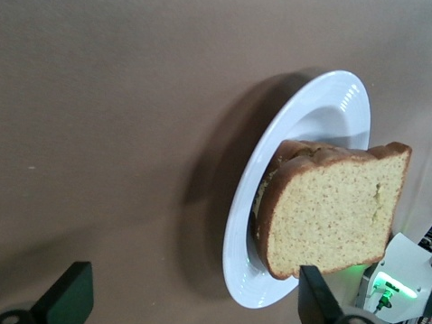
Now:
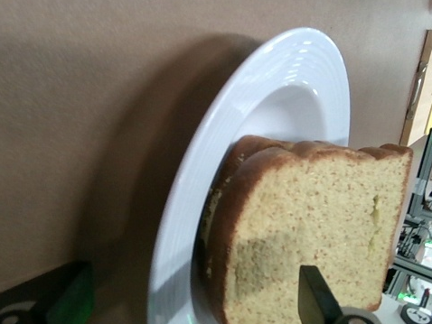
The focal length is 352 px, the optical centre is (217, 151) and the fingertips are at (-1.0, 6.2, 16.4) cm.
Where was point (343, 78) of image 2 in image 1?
[364, 96]
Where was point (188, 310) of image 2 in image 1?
[245, 255]
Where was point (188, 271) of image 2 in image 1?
[245, 231]
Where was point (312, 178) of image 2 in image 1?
[326, 177]
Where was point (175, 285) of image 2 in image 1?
[238, 239]
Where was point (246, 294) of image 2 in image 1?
[281, 249]
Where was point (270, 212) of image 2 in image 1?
[297, 200]
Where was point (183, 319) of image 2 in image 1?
[242, 260]
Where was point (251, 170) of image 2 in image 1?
[284, 175]
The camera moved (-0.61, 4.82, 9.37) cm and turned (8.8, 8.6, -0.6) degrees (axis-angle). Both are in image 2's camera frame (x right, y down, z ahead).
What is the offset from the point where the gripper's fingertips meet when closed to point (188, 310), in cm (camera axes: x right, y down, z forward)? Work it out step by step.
Same point in image 1: (245, 255)
Lens distortion: small
Corrected for the turn = (245, 255) rotated by (-8.8, -8.6, 0.6) degrees = (191, 317)
Disparity in y = 317 - 310 = 7 px, too small to triangulate
Depth by eye ~ 16.7 cm
Right of the camera = (x - centre x) * depth / focal length = (188 - 217) * 16.7 / 352 = -1.4 cm
Down from the camera = (y - centre y) * depth / focal length = (310 - 151) * 16.7 / 352 = 7.5 cm
From the fingertips = (right, down, depth) - fingertips = (-1.4, 7.5, 16.7) - (-1.0, 6.2, 16.4) = (-0.4, 1.3, 0.3) cm
Would the fingertips close on that exact spot? maybe
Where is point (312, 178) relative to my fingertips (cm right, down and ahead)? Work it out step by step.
Same point in image 1: (326, 177)
Lens distortion: small
Corrected for the turn = (326, 177) rotated by (-8.8, -8.6, 0.6) degrees = (271, 232)
Disparity in y = 232 - 178 = 54 px
Pixels from centre = 232 - 151 = 81 px
Depth = (focal length * move down - pixels from centre * move ahead) / disparity = (352 * 4.82 - 81 * 9.37) / 54 = (1696.64 - 758.97) / 54 = 937.67 / 54 = 17.4 cm
Right of the camera = (x - centre x) * depth / focal length = (312 - 217) * 17.4 / 352 = 4.7 cm
Down from the camera = (y - centre y) * depth / focal length = (178 - 151) * 17.4 / 352 = 1.3 cm
From the fingertips = (right, down, depth) - fingertips = (4.7, 1.3, 17.4) - (-1.0, 6.2, 16.4) = (5.7, -4.9, 1.0) cm
Would the fingertips close on that exact spot? no
